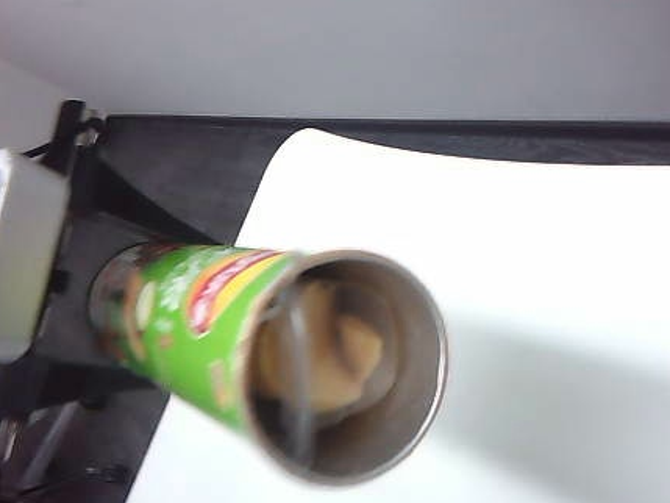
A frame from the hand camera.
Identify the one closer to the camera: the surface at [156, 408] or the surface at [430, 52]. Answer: The surface at [430, 52].
